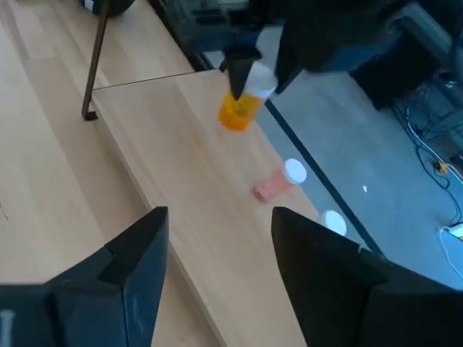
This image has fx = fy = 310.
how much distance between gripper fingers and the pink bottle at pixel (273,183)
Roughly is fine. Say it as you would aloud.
Twenty-four centimetres

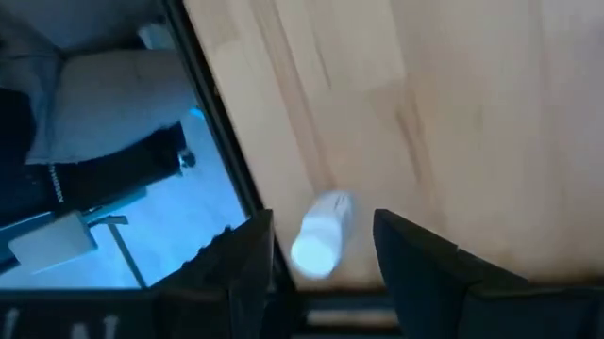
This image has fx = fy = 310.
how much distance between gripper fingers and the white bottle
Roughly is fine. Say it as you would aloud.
Fifteen centimetres

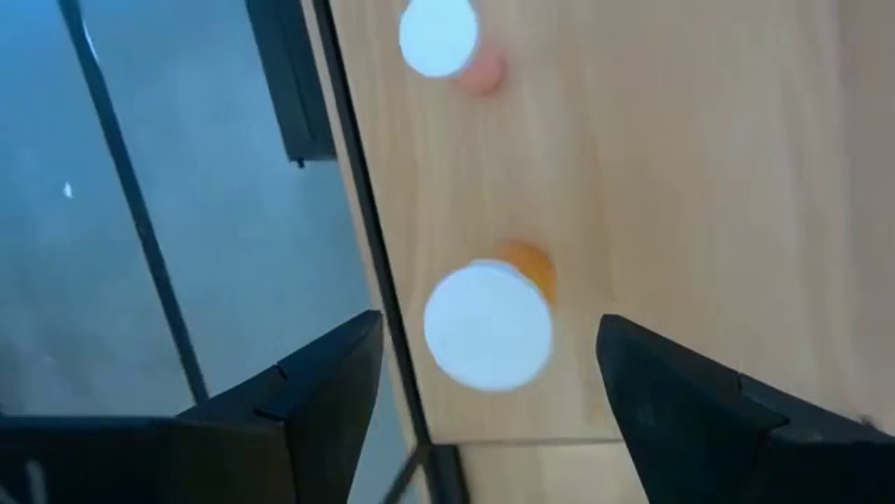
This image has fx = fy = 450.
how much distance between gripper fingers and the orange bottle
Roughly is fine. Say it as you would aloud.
Four centimetres

